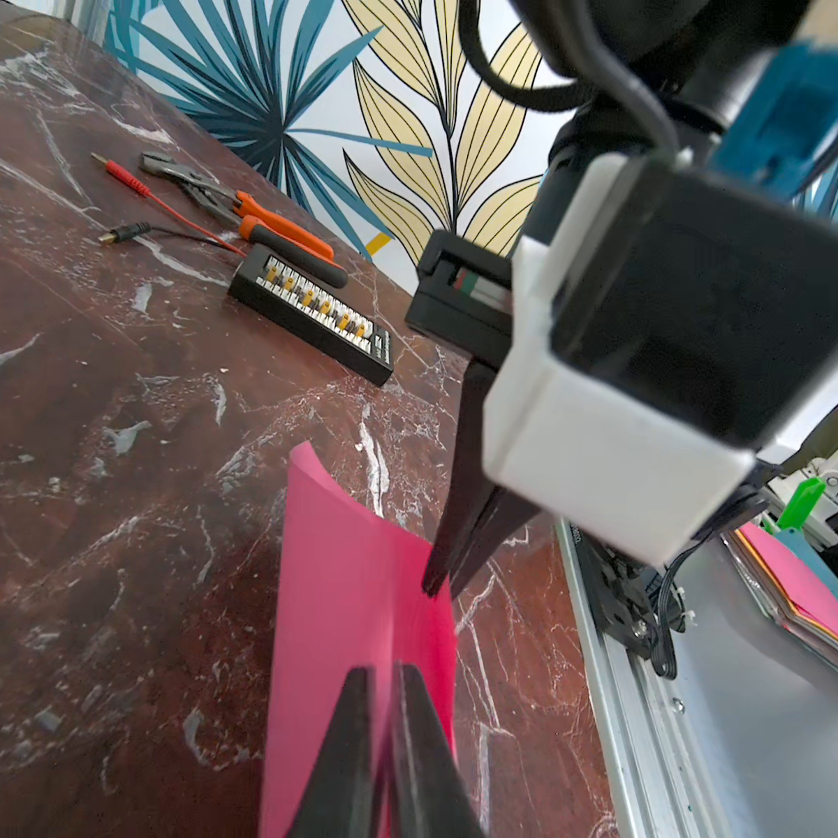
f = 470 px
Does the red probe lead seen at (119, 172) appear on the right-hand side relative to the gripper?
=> nope
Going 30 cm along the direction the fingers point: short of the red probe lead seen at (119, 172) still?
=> yep
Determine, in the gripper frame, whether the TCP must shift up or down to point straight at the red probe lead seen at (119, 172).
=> up
